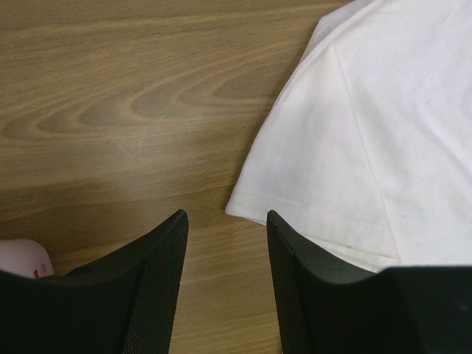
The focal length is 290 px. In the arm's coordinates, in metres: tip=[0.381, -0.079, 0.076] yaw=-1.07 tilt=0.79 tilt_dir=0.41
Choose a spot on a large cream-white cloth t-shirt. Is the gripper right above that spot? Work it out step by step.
Large cream-white cloth t-shirt: at (359, 156)
Where the gripper would land: (222, 199)
Gap right in the image ≈ 0.100 m
Gap up in the image ≈ 0.031 m
Image right, in the arm's axes = (cos(yaw), sin(yaw)) = (cos(-1.07), sin(-1.07)) = (0.480, -0.877)
Image up, in the arm's axes = (-sin(yaw), cos(yaw)) = (0.877, 0.480)
Move = gap right × image right + gap up × image up = 0.100 × (0.480, -0.877) + 0.031 × (0.877, 0.480) = (0.075, -0.073) m
Goal = tip + move = (0.381, -0.079) + (0.075, -0.073) = (0.456, -0.152) m
Length of the move = √(0.075² + (-0.073)²) = 0.105 m
Lined up (within 0.02 m)? 0.105 ≥ 0.02, so no
